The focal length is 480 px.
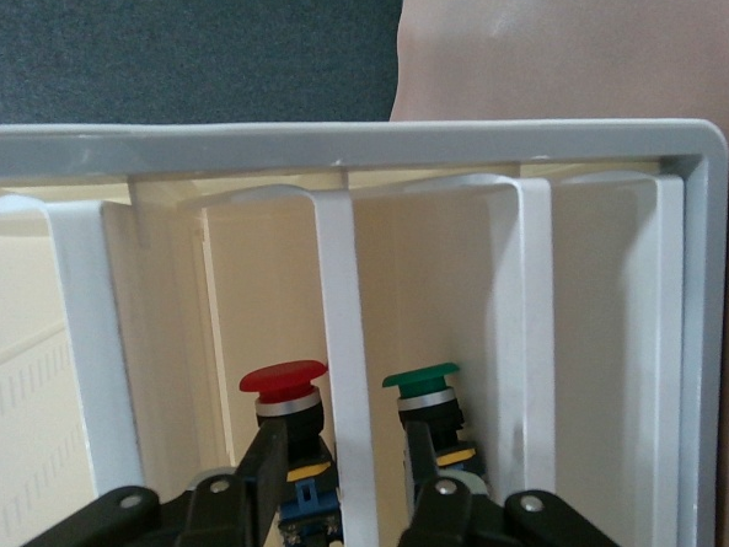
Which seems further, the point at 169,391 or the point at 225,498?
the point at 169,391

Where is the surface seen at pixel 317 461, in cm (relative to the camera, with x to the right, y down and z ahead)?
(-1.7, 6.8, 17.0)

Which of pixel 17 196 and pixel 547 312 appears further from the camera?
pixel 547 312

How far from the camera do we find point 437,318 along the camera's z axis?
24.4 centimetres

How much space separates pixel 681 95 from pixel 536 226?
0.108m

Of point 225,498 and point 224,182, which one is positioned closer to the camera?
point 225,498

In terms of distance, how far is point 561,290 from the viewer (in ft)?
0.727

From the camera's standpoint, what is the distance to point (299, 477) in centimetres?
16.7

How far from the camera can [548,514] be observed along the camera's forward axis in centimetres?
10.3

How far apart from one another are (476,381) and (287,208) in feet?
0.360

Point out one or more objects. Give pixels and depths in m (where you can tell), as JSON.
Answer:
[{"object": "white divider", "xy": [346, 391], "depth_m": 0.151}, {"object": "drawer", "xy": [346, 150], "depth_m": 0.139}, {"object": "red-capped button", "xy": [289, 456]}]

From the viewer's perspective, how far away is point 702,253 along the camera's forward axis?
179 mm

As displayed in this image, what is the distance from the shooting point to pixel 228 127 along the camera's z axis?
0.131 m

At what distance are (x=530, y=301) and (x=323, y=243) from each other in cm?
7.2

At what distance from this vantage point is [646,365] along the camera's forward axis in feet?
0.647

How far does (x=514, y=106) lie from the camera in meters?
0.323

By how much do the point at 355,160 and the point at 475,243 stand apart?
0.073m

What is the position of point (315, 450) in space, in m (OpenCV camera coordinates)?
(-0.018, 0.065, 0.174)
